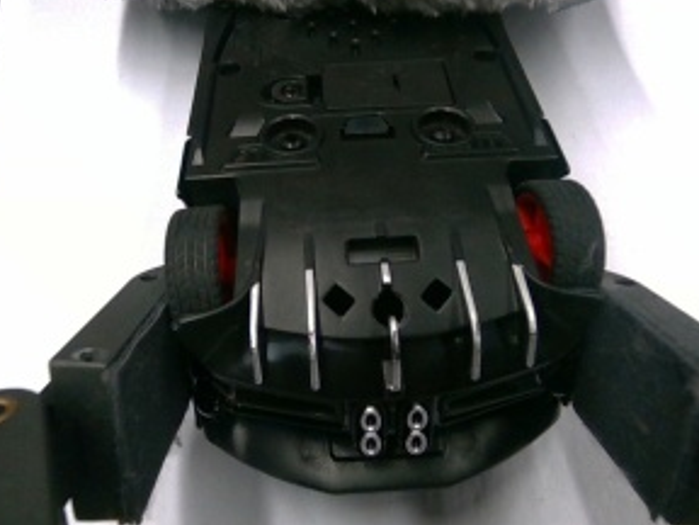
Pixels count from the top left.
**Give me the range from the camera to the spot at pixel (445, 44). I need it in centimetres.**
10.7

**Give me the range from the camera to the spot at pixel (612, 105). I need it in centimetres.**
15.3

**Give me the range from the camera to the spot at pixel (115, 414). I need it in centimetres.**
6.0

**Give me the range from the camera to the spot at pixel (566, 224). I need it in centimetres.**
8.3

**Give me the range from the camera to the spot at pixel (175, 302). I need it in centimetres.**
7.5

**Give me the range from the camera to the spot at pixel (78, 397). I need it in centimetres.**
5.9

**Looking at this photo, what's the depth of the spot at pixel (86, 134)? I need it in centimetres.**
13.9

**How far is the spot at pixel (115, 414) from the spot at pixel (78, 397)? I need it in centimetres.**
0.5

